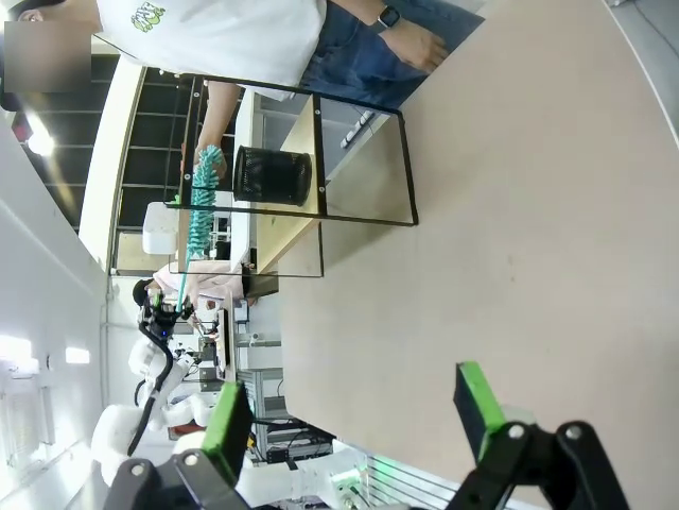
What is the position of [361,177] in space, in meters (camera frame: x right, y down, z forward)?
(0.042, -0.168, 0.744)

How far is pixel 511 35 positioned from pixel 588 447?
0.466 meters

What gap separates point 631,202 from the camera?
26.1 centimetres

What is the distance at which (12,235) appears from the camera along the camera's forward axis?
2208 mm

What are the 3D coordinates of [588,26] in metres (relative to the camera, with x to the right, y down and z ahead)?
(0.254, -0.242, 0.276)

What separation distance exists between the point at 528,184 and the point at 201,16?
2.085ft

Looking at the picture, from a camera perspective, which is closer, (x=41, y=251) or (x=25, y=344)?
(x=25, y=344)

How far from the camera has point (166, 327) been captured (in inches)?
42.67

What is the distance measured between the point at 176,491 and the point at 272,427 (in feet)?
8.756

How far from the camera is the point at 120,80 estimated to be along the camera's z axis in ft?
15.564

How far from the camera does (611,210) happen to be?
0.924 feet

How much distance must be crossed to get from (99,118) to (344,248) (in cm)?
566.3

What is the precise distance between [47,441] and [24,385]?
62.8 cm

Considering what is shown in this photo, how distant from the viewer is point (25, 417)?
7.157 feet

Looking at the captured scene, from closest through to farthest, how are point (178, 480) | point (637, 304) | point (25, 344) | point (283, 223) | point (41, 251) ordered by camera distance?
point (178, 480) < point (637, 304) < point (283, 223) < point (25, 344) < point (41, 251)

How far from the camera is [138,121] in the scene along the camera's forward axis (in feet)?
16.372

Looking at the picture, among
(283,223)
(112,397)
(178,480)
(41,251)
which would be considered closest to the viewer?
(178,480)

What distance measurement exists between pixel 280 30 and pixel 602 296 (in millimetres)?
690

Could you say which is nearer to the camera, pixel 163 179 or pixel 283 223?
pixel 283 223

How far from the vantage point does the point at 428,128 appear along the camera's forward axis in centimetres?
54.4

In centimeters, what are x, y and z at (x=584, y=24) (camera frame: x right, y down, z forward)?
(25.2, -24.6, 28.0)

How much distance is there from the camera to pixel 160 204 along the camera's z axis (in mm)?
693

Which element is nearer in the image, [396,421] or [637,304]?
[637,304]
